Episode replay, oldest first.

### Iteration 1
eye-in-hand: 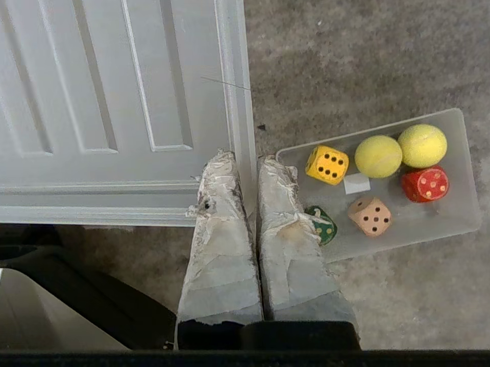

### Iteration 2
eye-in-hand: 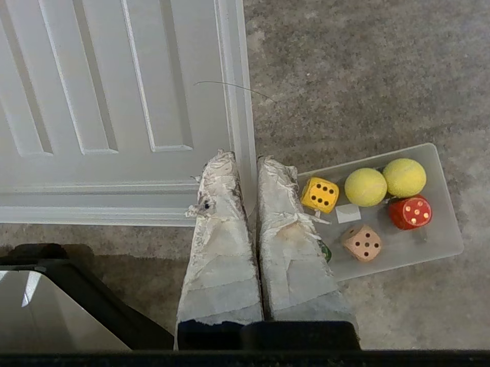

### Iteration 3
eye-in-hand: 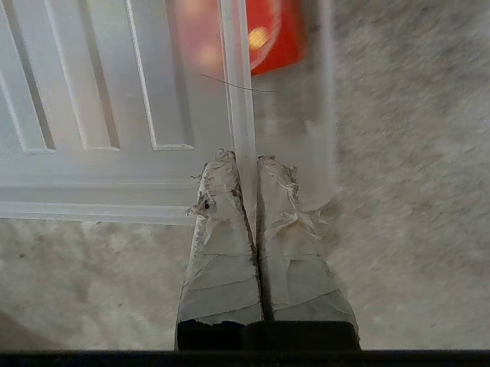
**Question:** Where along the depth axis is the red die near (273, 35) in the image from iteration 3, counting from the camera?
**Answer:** 152mm

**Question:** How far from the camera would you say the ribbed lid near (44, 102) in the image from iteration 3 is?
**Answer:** 209mm

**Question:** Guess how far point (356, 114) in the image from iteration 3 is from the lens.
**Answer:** 204mm

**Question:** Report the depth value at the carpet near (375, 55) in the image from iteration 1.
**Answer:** 554mm

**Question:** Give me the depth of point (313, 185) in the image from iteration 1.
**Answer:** 568mm

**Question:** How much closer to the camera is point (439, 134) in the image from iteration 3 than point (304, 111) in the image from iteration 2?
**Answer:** 430mm

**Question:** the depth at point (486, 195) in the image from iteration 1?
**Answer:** 585mm

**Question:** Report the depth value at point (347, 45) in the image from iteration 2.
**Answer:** 642mm

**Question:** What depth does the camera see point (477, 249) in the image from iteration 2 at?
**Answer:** 625mm

